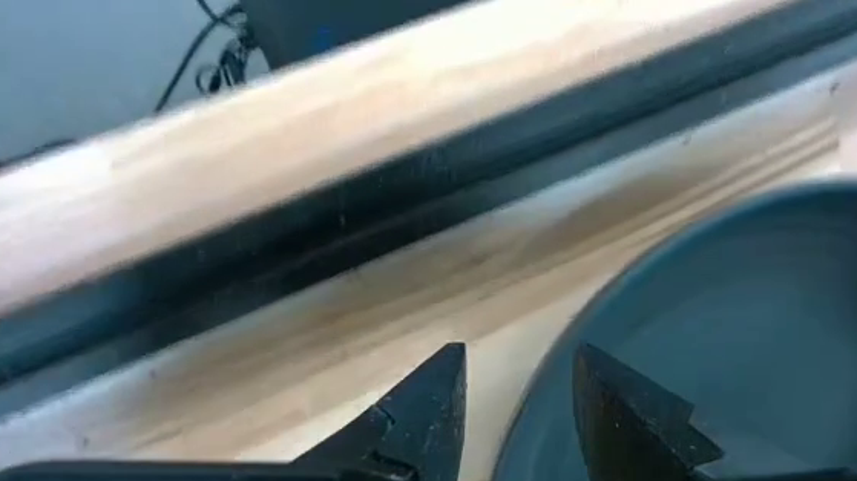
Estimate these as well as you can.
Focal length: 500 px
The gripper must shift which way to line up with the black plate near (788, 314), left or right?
right

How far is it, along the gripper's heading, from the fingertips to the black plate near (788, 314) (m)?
0.047m

